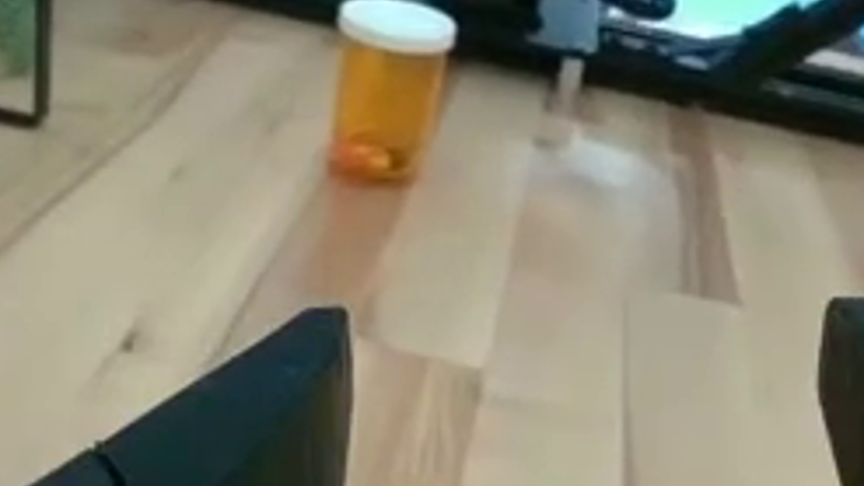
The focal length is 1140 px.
What is the length of the wide orange medicine bottle at (393, 29) at its widest or tallest, whichever is longer? A rough figure will do. Tell me briefly.
Answer: Roughly 3 inches.
Camera distance of the wide orange medicine bottle at (393, 29)? A rough figure will do. Tell me briefly.
Answer: Around 17 inches.
Does the wide orange medicine bottle at (393, 29) have a width larger than 0.6 inches? Return a boolean.
Answer: true
